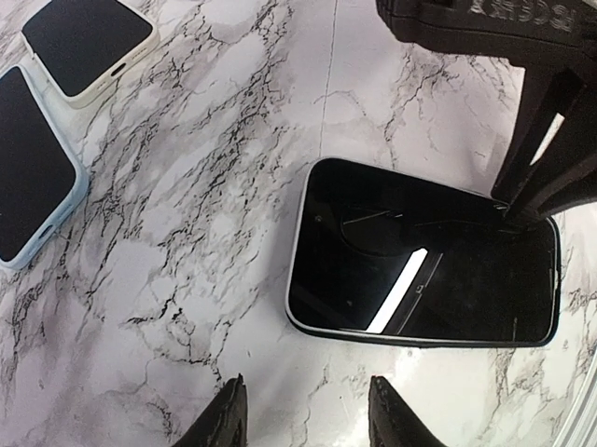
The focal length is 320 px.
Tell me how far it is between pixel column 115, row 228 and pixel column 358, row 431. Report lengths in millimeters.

about 153 millimeters

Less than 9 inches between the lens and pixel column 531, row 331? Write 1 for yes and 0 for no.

1

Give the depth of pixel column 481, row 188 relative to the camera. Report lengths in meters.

about 0.155 meters

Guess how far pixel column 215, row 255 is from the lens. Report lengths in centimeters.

about 13.9 centimeters

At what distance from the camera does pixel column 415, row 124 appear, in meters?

about 0.161 meters

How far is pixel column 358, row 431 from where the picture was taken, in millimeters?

about 125 millimeters

